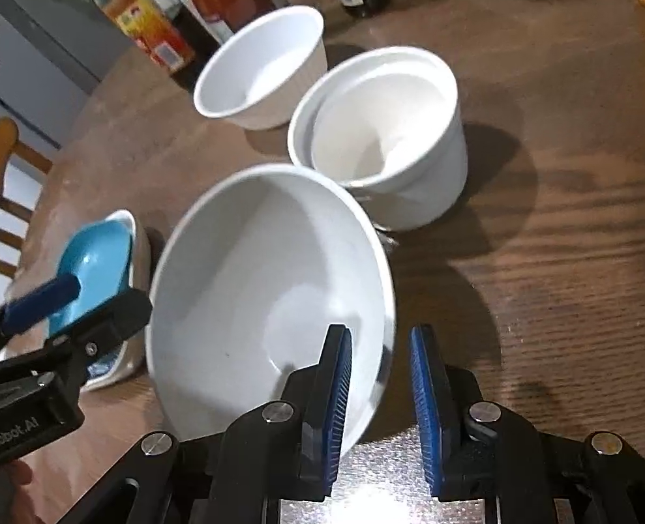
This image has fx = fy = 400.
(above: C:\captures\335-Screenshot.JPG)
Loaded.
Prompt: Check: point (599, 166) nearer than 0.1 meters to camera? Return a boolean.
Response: False

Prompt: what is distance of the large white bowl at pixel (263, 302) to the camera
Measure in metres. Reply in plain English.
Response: Looks like 0.222 meters.

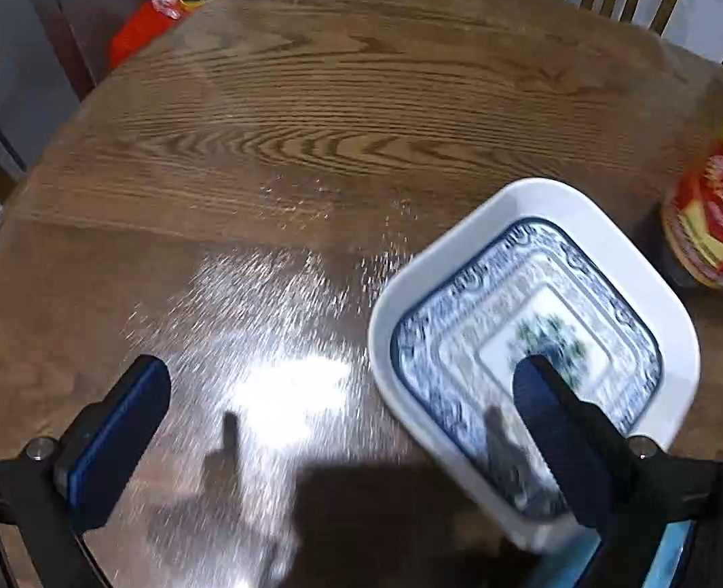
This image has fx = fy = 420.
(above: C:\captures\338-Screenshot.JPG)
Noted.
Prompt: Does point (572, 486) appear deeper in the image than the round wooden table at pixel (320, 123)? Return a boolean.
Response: False

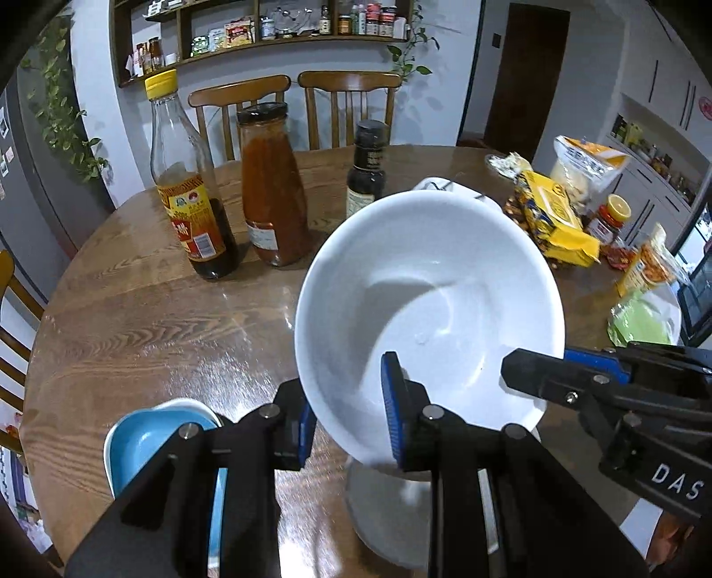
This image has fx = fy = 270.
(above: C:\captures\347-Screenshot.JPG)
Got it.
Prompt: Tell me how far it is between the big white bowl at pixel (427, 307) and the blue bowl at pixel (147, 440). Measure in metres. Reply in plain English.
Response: That's roughly 0.259 meters.

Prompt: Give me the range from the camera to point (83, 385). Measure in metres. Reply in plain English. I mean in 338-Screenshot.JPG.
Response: The camera is 0.160 meters from point (83, 385).

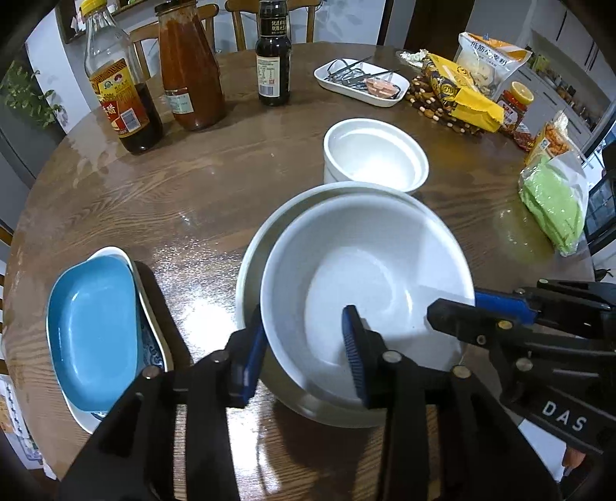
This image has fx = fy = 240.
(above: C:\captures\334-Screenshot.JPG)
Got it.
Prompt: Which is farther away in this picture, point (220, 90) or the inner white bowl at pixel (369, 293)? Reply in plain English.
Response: Point (220, 90), by depth.

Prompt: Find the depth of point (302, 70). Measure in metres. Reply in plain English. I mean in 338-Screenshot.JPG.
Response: Depth: 0.247 meters.

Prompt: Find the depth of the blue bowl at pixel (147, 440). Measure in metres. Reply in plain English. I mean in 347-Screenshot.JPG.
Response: Its depth is about 0.162 meters.

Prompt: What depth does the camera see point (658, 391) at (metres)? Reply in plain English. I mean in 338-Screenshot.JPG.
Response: Approximately 0.172 meters.

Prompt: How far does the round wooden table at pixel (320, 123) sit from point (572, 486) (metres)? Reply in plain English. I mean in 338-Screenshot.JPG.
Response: Around 0.220 meters, point to point.

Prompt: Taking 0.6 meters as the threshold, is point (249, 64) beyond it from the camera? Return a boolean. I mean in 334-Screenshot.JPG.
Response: False

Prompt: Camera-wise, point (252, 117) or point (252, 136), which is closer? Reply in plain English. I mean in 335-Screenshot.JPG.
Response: Pretty sure it's point (252, 117).

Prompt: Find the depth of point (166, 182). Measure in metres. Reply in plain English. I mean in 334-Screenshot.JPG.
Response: Somewhere near 0.217 meters.

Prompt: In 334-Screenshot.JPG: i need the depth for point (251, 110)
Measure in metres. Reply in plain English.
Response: Around 0.274 meters.

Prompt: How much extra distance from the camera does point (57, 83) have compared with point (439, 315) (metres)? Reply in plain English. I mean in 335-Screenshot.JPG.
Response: Roughly 0.863 meters.

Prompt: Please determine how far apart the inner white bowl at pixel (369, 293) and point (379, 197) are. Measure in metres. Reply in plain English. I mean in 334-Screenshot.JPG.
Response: Straight line: 0.056 meters.

